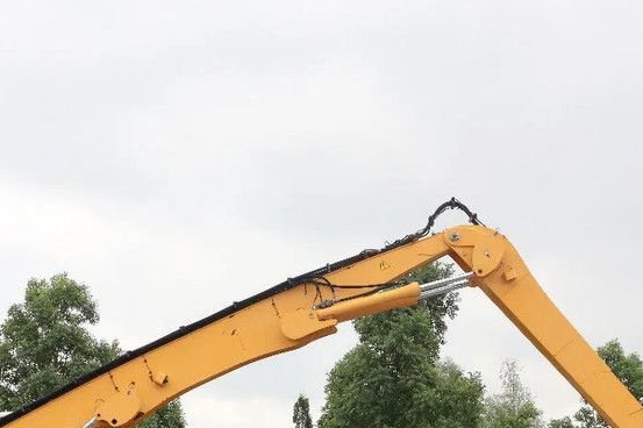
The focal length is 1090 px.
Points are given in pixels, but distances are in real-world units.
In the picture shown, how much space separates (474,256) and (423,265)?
851 mm

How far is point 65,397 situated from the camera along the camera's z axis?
53.9 ft

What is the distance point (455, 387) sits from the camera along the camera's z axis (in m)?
27.4

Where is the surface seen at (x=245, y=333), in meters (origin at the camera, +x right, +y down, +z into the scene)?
(-1.17, 1.84, 16.69)

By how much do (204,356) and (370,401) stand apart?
451 inches

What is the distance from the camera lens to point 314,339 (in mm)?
16704

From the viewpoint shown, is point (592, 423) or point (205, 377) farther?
point (592, 423)

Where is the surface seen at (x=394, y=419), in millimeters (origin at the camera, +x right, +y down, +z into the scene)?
(1861, 5211, 27506)

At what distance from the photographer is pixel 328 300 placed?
16.7 m

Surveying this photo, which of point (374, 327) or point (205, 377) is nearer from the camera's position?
point (205, 377)

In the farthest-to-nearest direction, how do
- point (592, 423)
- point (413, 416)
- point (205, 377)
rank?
point (592, 423)
point (413, 416)
point (205, 377)

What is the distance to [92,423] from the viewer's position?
16.1m

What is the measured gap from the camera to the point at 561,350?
16531mm

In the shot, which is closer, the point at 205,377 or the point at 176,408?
the point at 205,377

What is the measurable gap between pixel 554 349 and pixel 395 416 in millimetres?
11544

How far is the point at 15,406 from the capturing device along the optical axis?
97.0ft

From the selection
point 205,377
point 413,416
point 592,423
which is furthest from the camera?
point 592,423

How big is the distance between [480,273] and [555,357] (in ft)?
5.48

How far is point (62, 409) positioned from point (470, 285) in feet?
21.5

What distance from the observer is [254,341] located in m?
16.7

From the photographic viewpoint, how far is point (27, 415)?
647 inches

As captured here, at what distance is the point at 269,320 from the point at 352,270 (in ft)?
4.97

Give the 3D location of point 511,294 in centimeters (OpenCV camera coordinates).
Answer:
(288, 124, 1676)
